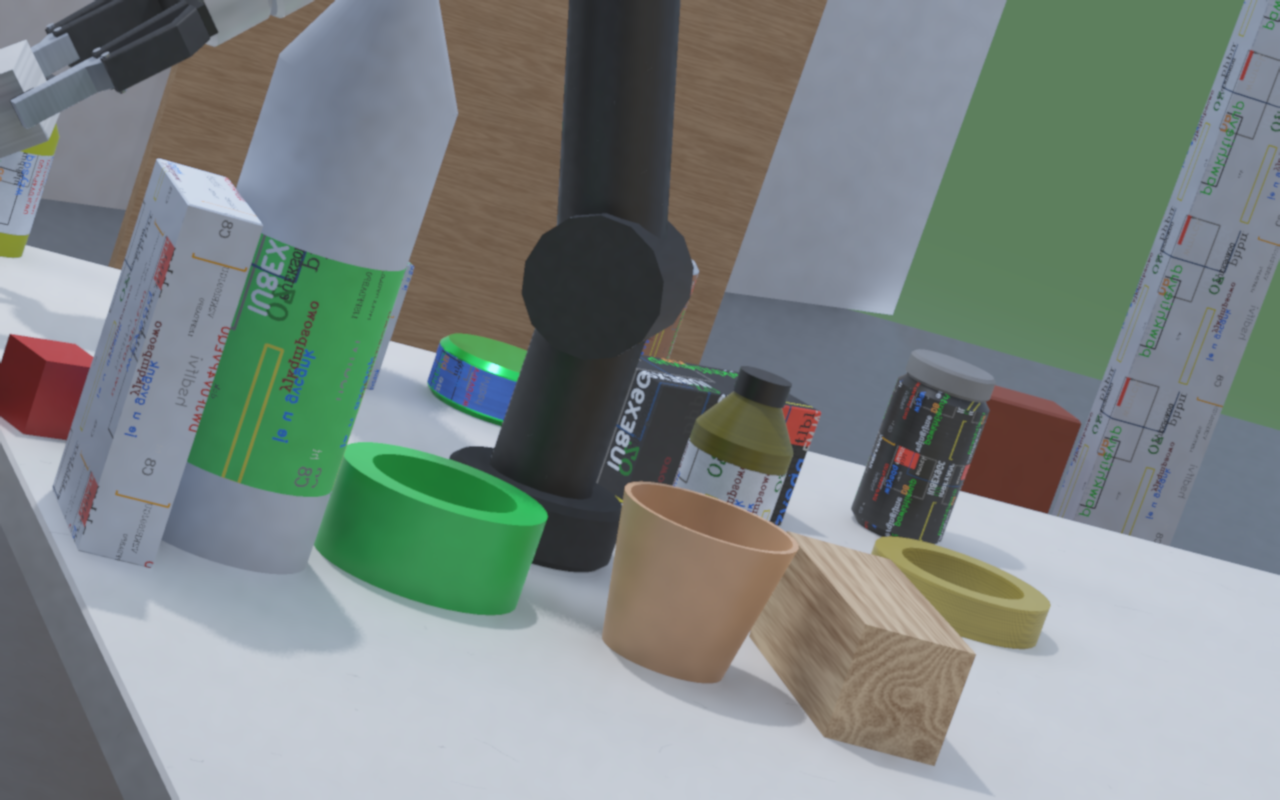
Range to the spot at 750,460 in feet? -> 6.5 feet
Say the depth of the block at 863,651. [feet] -> 5.9 feet
quick q: the box at 155,362 under 10 feet from the cam? -> yes
